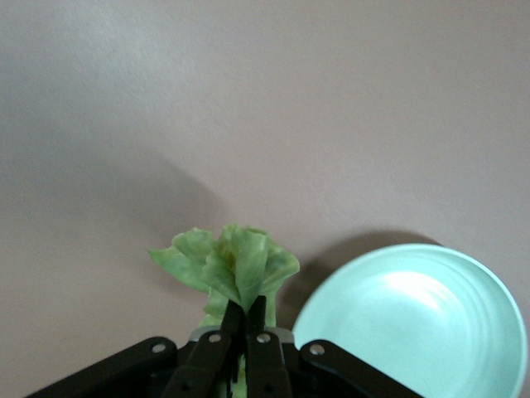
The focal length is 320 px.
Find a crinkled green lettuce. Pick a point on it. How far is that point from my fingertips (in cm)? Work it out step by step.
Where the fingertips would meet: at (247, 324), depth ~ 16.4 cm
Crinkled green lettuce: at (238, 267), depth ~ 15.3 cm
Forward = object depth - fingertip depth = 15.3 - 16.4 = -1.1 cm
Right of the fingertips ~ -0.4 cm
Down from the fingertips ~ -3.1 cm
Straight-line distance = sqrt(forward**2 + right**2 + down**2) = sqrt((-1.1)**2 + (-0.4)**2 + (-3.1)**2) = 3.3 cm
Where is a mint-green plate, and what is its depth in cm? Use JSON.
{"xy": [420, 311], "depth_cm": 27.4}
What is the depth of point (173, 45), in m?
0.245
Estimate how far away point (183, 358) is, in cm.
11.0
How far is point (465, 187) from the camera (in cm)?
27.0
